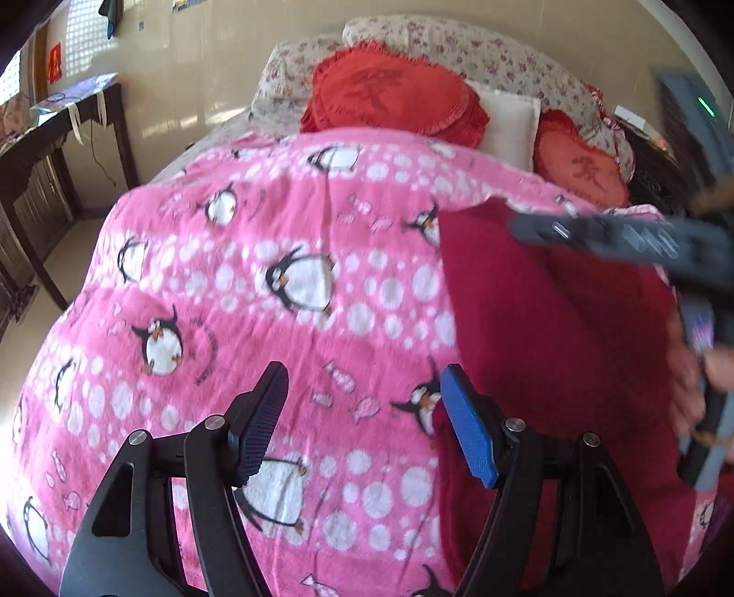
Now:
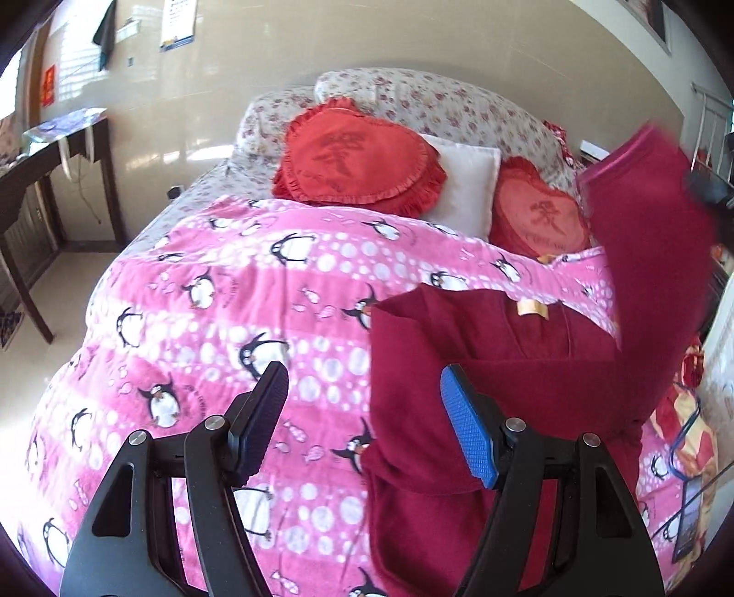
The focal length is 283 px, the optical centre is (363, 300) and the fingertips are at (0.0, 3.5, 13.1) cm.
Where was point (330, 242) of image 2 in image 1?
[379, 152]
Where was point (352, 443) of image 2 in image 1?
[417, 393]
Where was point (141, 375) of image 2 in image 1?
[139, 310]
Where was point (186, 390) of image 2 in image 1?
[193, 324]
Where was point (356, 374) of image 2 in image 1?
[422, 299]
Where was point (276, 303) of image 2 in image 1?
[316, 213]
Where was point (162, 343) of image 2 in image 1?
[167, 270]
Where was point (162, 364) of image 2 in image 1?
[165, 295]
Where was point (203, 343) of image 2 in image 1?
[220, 265]
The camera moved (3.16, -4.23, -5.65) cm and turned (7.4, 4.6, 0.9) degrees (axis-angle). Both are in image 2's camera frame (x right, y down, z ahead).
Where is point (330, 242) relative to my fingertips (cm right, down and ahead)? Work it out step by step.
Match in image 1: (379, 152)
Lens distortion: too large to triangulate
Depth ≈ 32.0 cm
Right of the camera ≈ -3.8 cm
Down from the camera ≈ -6.7 cm
From the fingertips = (right, down, depth) − fingertips = (-3.8, -6.7, 32.0) − (0.0, 3.5, 13.1) = (-3.8, -10.2, 18.9) cm
If I closed now, would that point be between the fingertips? no
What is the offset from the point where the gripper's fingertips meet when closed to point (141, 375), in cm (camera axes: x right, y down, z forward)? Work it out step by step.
Match in image 1: (139, 310)
Lens distortion: too large to triangulate
Depth ≈ 20.7 cm
Right of the camera ≈ -21.6 cm
Down from the camera ≈ 7.3 cm
From the fingertips = (right, down, depth) − fingertips = (-21.6, 7.3, 20.7) − (0.0, 3.5, 13.1) = (-21.6, 3.8, 7.6) cm
If I closed now, would that point be between the fingertips? no
